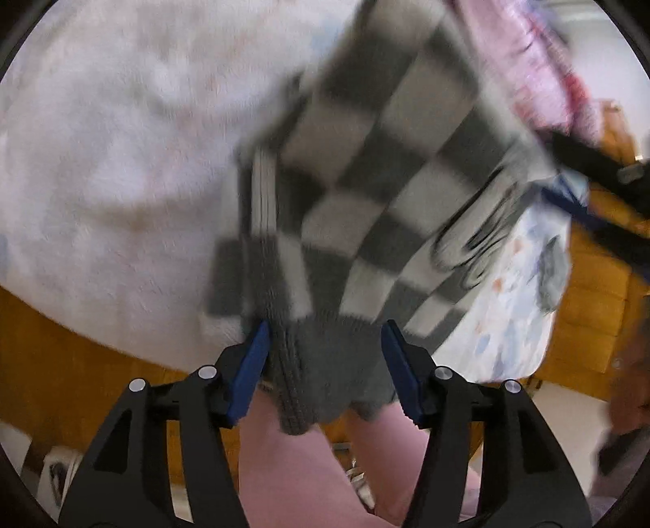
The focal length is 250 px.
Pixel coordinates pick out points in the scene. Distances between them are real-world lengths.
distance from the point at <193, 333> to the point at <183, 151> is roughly 17 cm
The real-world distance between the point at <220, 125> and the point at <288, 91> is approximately 8 cm.
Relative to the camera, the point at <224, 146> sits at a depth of 20 cm.
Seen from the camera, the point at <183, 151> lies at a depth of 18 cm.
